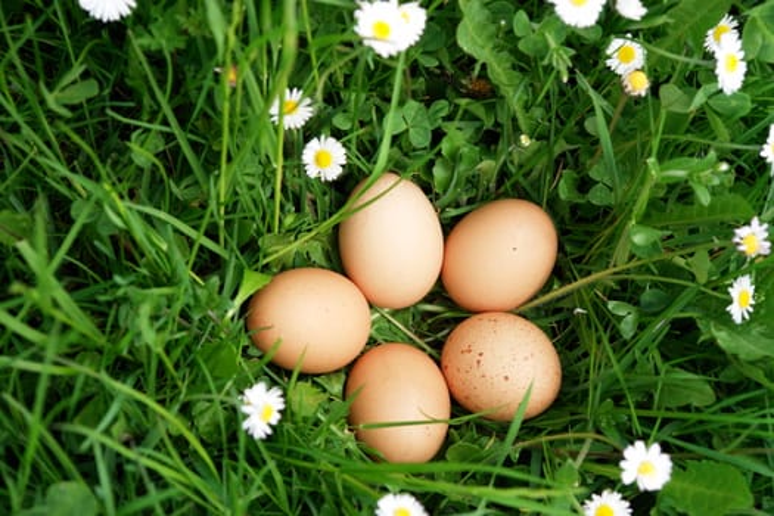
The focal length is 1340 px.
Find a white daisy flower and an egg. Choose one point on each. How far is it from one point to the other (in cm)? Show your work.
White daisy flower: at (261, 409), depth ~ 53.9 cm
Egg: at (392, 242), depth ~ 58.2 cm
Offset across the image ~ 8.6 cm
Depth offset = 58.2 - 53.9 = 4.3 cm
Distance = sqrt(offset across the image**2 + depth offset**2) = sqrt(8.6**2 + 4.3**2) = 9.6 cm
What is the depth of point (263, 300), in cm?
57.0
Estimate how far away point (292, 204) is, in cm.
59.3
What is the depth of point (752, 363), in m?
0.580
